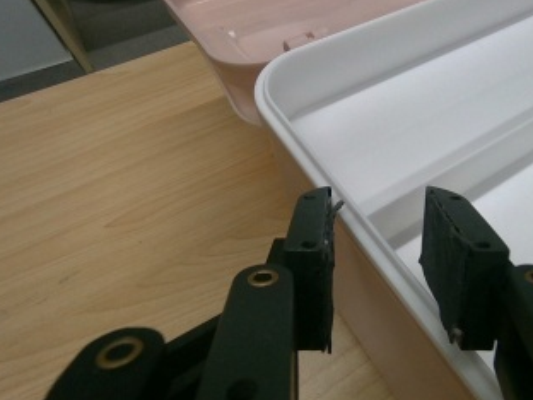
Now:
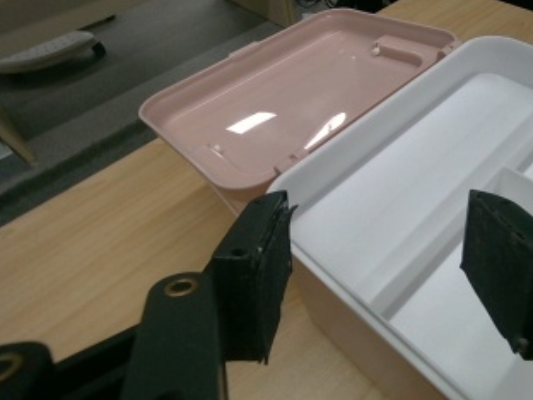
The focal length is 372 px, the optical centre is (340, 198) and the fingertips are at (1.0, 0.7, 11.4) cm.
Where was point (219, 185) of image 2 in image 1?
[214, 59]
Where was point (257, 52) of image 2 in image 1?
out of view
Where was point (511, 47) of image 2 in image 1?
out of view
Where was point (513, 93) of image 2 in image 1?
out of view
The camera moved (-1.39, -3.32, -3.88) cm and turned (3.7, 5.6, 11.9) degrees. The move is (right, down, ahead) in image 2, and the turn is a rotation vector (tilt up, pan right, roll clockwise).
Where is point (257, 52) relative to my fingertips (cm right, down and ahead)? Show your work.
In image 1: out of view, so can't triangulate
Estimated depth ≈ 32.5 cm
Right of the camera ≈ -7.3 cm
Down from the camera ≈ -12.9 cm
From the fingertips = (right, down, depth) − fingertips = (-7.3, -12.9, 32.5) − (1.0, 0.7, 11.4) = (-8.3, -13.6, 21.1) cm
Between the fingers? no
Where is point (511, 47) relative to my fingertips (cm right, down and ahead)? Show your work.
In image 1: out of view, so can't triangulate
Estimated depth ≈ 25.7 cm
Right of the camera ≈ 11.9 cm
Down from the camera ≈ -10.6 cm
From the fingertips = (right, down, depth) − fingertips = (11.9, -10.6, 25.7) − (1.0, 0.7, 11.4) = (10.9, -11.3, 14.3) cm
Between the fingers? no
